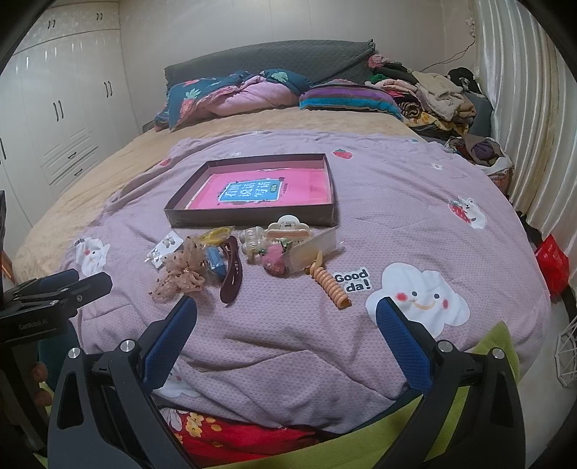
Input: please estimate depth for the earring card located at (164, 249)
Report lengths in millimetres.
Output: Approximately 320 mm.
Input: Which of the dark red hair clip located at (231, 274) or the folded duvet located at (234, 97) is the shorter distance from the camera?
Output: The dark red hair clip is the nearer one.
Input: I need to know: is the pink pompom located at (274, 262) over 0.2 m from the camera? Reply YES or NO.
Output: YES
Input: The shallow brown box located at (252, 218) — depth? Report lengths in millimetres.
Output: It's roughly 350 mm from the lens.
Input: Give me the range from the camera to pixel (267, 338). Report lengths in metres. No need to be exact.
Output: 0.22 m from the camera.
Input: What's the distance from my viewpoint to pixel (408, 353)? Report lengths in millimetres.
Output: It's about 74 mm away.
